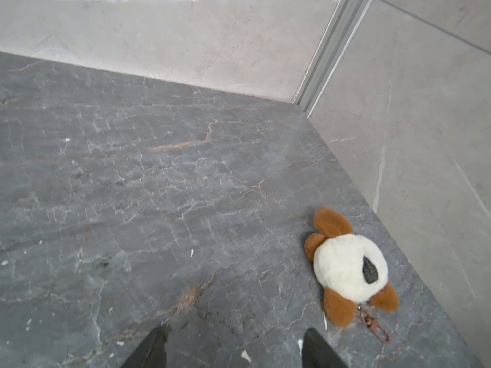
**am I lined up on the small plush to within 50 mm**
Nope

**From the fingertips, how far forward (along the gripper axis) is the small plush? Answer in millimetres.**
Roughly 98 mm

